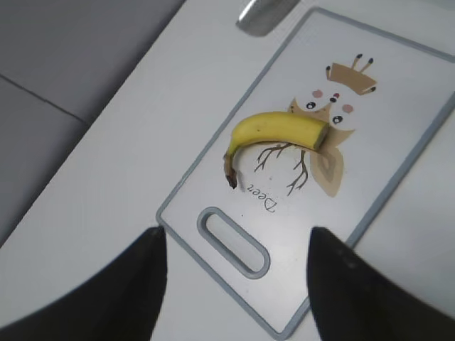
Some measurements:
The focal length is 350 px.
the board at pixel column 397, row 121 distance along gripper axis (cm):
28
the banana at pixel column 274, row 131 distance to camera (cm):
41
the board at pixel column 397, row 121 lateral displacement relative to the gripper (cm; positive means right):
18
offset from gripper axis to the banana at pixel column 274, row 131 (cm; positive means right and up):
(5, -4)
